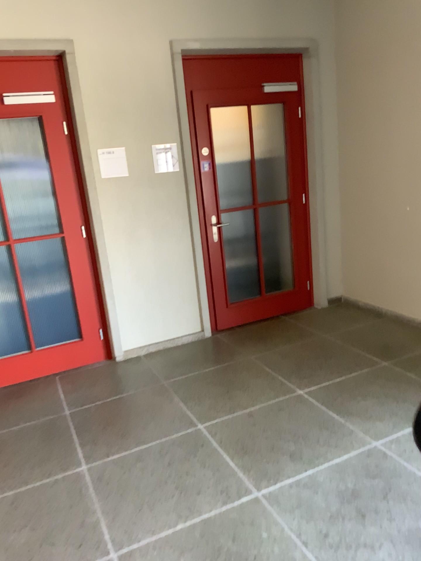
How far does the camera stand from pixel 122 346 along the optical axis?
390 centimetres

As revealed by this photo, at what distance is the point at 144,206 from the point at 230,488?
2.31 meters

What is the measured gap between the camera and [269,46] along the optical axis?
156 inches

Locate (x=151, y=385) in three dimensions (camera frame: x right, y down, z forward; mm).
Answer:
(-419, 802, 3352)

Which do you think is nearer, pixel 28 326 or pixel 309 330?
pixel 28 326

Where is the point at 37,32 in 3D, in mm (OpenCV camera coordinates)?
(-1203, -1687, 3252)

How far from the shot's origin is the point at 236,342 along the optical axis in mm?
4027

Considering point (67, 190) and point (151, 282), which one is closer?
point (67, 190)

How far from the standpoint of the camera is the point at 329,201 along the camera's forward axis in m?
4.54

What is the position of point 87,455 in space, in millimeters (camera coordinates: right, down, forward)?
(-681, 1015, 2605)

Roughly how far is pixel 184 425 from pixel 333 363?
49.1 inches

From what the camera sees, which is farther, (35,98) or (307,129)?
(307,129)

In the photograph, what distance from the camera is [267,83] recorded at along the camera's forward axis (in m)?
4.11

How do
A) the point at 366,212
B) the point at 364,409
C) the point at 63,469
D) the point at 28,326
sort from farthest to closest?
the point at 366,212 > the point at 28,326 > the point at 364,409 > the point at 63,469

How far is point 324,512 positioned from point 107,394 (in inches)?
69.5

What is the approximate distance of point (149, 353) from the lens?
3932mm

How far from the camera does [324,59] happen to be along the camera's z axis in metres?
4.22

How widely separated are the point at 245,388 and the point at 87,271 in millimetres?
1570

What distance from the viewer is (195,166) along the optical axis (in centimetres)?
394

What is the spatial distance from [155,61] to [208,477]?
3.00m

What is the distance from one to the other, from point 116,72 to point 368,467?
3.13m

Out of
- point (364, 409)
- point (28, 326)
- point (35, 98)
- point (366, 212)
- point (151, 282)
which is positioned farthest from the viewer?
point (366, 212)

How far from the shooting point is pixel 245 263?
4660 millimetres
